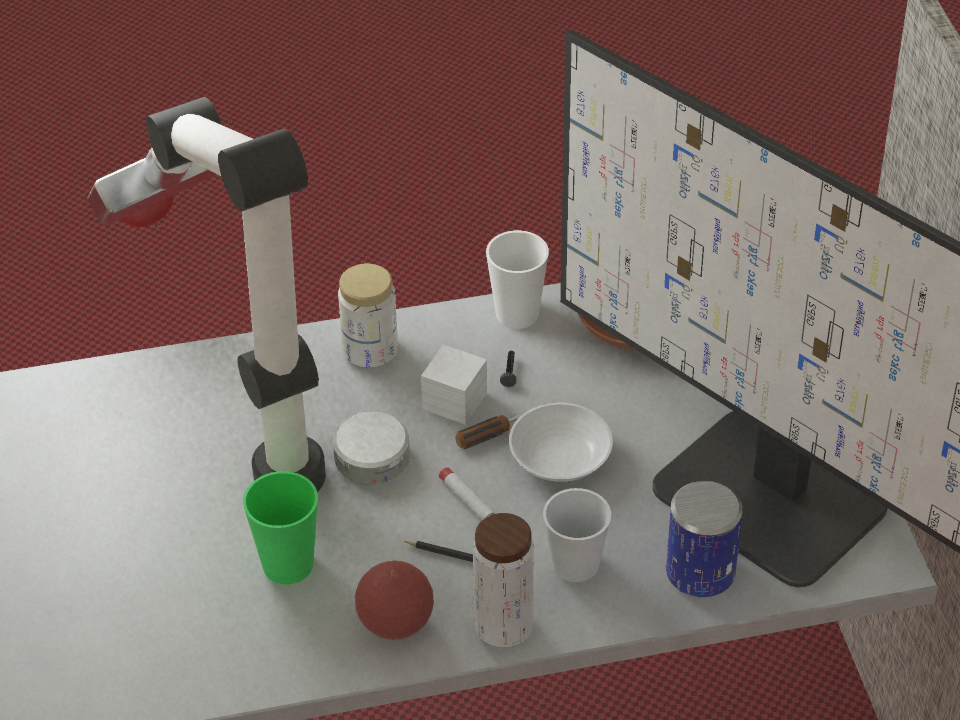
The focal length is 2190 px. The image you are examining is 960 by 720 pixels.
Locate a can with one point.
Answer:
(371, 447)

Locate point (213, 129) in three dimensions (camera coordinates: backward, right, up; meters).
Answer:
(-2.227, -0.271, 0.234)

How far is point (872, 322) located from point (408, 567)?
1.759ft

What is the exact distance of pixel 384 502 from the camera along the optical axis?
2.416 metres

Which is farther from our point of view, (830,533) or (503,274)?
(503,274)

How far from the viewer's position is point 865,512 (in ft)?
7.824

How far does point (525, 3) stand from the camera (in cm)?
420.6

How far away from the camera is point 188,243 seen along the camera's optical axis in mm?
3738

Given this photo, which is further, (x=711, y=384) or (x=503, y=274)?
(x=503, y=274)

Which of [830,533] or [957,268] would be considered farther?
[830,533]

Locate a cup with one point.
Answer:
(576,532)

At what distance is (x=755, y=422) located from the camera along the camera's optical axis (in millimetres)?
2349

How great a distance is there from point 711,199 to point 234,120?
6.286 ft

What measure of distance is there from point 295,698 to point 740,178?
2.265 feet

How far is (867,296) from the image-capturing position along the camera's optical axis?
2109mm

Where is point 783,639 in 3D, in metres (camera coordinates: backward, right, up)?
(-3.134, 0.434, -0.399)

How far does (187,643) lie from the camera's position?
7.492 feet

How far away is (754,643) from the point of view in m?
3.129

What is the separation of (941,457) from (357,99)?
204.8 centimetres
